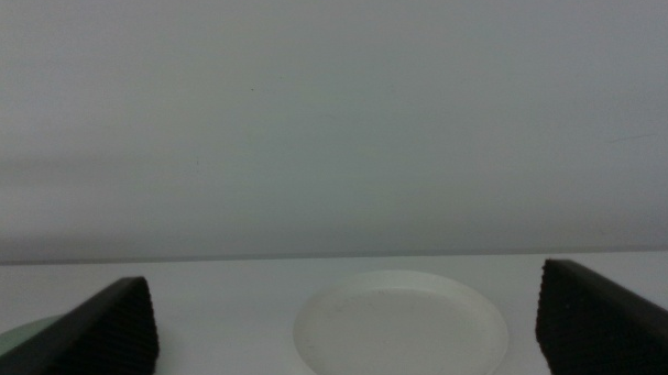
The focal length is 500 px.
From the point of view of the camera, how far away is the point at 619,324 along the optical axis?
9.0cm

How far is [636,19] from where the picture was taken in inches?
22.31

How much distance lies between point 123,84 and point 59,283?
249mm

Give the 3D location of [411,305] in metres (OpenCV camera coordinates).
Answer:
(0.080, 0.122, 0.519)

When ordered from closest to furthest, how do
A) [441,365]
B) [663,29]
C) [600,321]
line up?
[600,321]
[441,365]
[663,29]

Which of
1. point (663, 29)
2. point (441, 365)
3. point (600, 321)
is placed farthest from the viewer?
point (663, 29)

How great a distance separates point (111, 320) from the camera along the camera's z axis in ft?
0.324

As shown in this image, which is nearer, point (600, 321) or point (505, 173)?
point (600, 321)

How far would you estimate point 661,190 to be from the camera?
2.083ft

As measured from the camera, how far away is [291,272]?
0.596 meters

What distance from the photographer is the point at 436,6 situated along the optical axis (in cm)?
56.6

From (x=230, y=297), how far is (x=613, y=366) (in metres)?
0.489

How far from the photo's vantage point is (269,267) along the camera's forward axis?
61.1 cm

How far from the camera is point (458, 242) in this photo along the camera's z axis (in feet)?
2.185

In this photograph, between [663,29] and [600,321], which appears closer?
[600,321]

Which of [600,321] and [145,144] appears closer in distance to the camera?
[600,321]

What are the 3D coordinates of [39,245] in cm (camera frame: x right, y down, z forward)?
(-40.7, 8.1, 68.2)

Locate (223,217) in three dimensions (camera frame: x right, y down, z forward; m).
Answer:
(-0.147, 0.040, 0.662)

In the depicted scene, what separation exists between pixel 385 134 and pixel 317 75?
11.1 centimetres

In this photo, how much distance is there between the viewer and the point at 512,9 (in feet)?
1.856

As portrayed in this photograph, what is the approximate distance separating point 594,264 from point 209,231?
477 millimetres

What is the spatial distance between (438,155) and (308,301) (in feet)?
0.824

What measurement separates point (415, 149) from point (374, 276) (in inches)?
6.76
